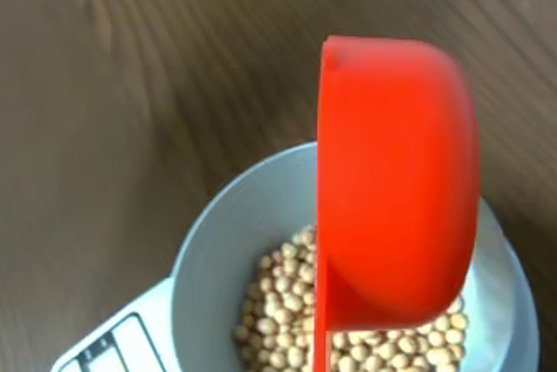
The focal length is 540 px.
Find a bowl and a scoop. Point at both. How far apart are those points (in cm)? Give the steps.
Bowl: at (263, 207), depth ≈ 21.7 cm
Scoop: at (395, 111), depth ≈ 9.5 cm
Offset across the image ≈ 3.5 cm
Depth offset = 21.7 - 9.5 = 12.2 cm
Straight-line distance = sqrt(offset across the image^2 + depth offset^2) = sqrt(3.5^2 + 12.2^2) = 12.7 cm
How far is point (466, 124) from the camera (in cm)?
9.9
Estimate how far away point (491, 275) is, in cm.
17.9
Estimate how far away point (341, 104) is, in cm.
9.5
